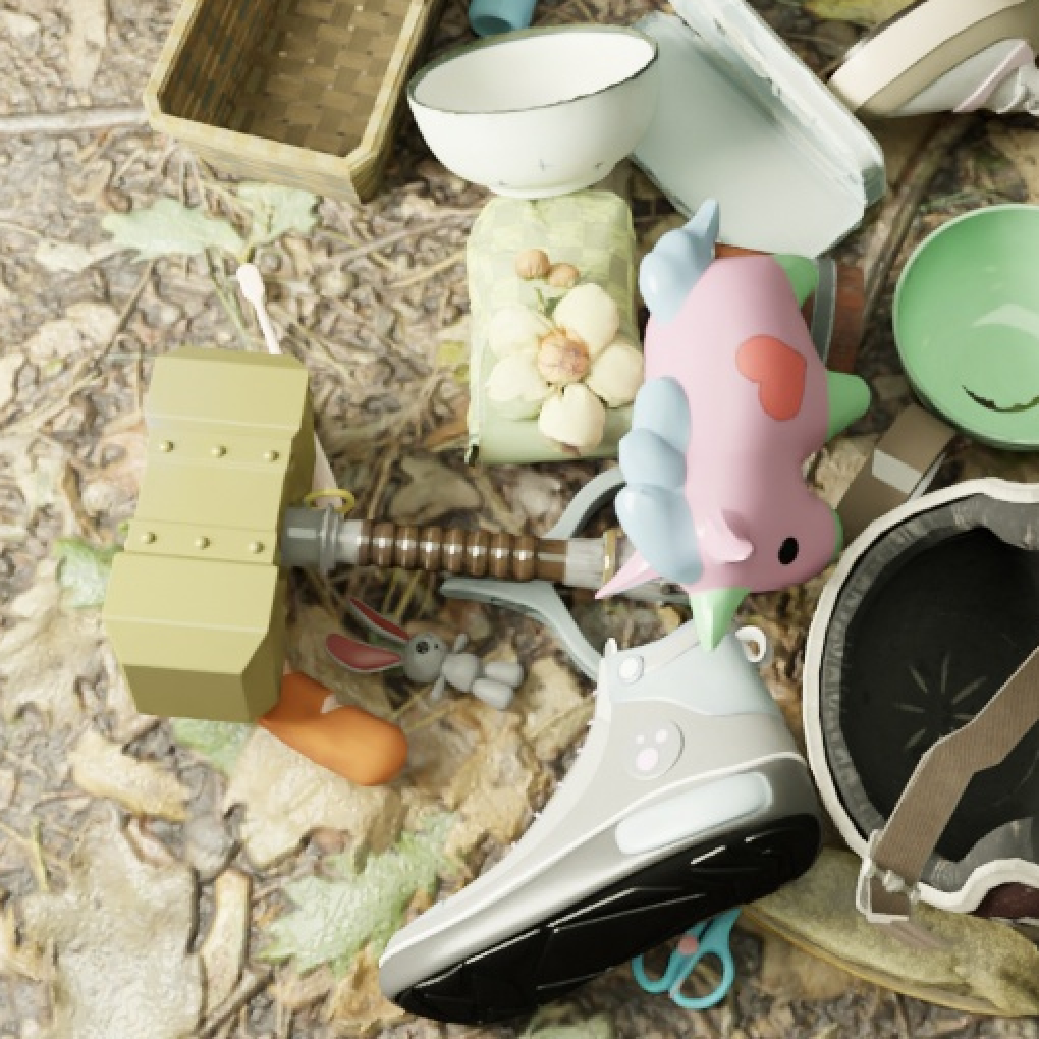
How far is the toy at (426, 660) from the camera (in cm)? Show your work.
Edges: (331, 634), (513, 701)
Physical size ≈ 11.0 cm
Apparent size = sqrt((513 - 331)^2 + (701 - 634)^2) = 194 px
Focal length ≈ 1870 px
Distance from the camera = focal length * physical size / apparent size = 1870 * 11.0 / 194 = 106.0 cm
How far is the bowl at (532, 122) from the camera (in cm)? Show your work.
Edges: (414, 122), (657, 89)
Physical size ≈ 14.9 cm
Apparent size = sqrt((657 - 414)^2 + (122 - 89)^2) = 245 px
Distance from the camera = focal length * physical size / apparent size = 1870 * 14.9 / 245 = 113.7 cm
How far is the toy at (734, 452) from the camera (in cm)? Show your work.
Edges: (759, 253), (708, 649)
Physical size ≈ 21.2 cm
Apparent size = sqrt((759 - 708)^2 + (649 - 253)^2) = 399 px
Distance from the camera = focal length * physical size / apparent size = 1870 * 21.2 / 399 = 99.4 cm
